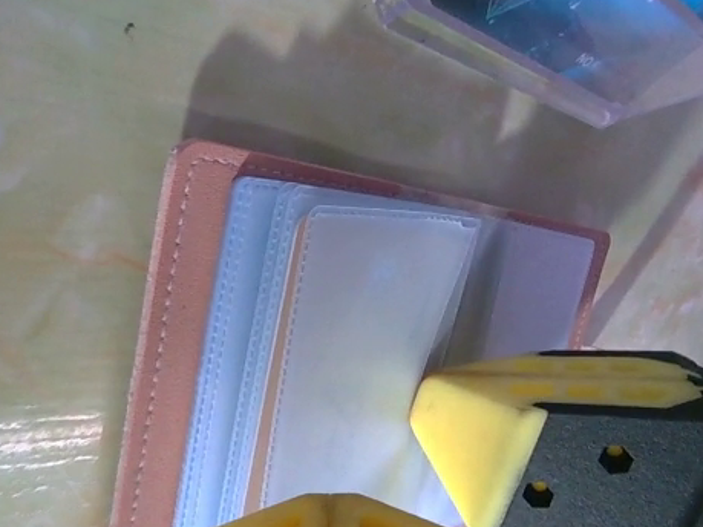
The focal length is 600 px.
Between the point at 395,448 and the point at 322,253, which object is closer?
the point at 322,253

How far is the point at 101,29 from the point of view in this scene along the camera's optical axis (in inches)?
3.77

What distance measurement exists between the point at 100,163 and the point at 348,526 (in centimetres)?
7.0

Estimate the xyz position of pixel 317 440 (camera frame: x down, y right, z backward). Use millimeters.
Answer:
(40, -8, -134)

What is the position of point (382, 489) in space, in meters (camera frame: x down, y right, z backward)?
(0.059, 0.008, -0.154)

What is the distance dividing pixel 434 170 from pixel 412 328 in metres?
0.041

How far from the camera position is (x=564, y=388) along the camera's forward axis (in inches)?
5.41

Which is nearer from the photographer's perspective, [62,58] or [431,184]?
[62,58]

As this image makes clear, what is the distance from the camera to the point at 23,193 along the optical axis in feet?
0.307

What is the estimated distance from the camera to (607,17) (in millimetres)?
149

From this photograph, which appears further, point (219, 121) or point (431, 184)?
point (431, 184)

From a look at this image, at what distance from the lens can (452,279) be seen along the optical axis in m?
0.150

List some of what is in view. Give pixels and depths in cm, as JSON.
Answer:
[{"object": "pale card", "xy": [362, 337], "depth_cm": 13.5}]

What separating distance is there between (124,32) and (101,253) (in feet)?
0.121

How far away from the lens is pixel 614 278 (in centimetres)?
23.6

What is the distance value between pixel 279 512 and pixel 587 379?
9.2 cm

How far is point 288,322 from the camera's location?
12.1cm

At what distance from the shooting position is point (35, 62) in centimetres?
9.1
